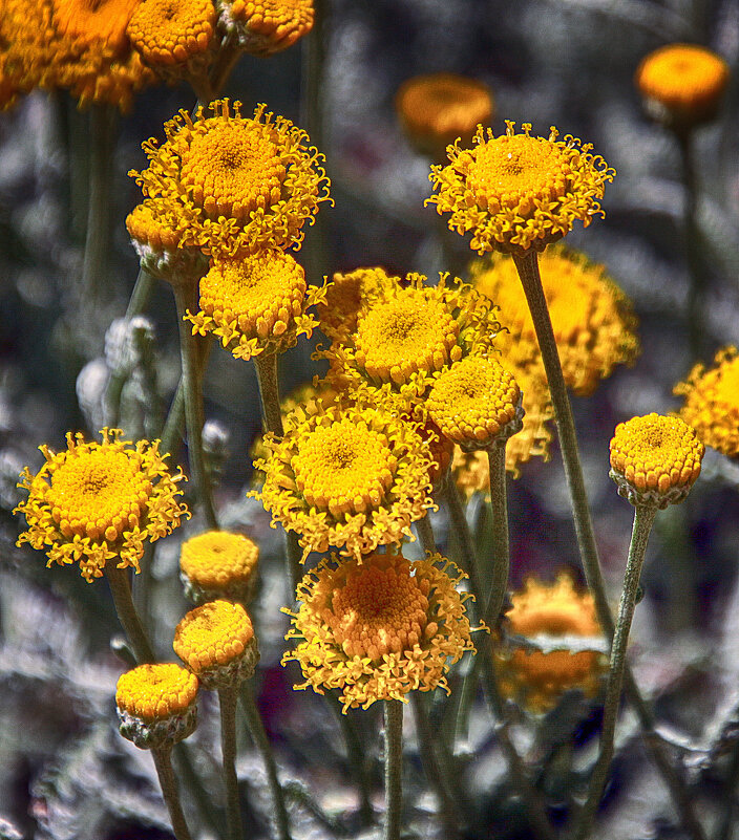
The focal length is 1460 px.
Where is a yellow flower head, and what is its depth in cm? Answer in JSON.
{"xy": [235, 179], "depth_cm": 11.7}
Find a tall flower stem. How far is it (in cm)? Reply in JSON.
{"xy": [618, 663], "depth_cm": 12.3}
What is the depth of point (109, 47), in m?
0.131
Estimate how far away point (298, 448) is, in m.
0.115
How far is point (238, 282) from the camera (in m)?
0.115
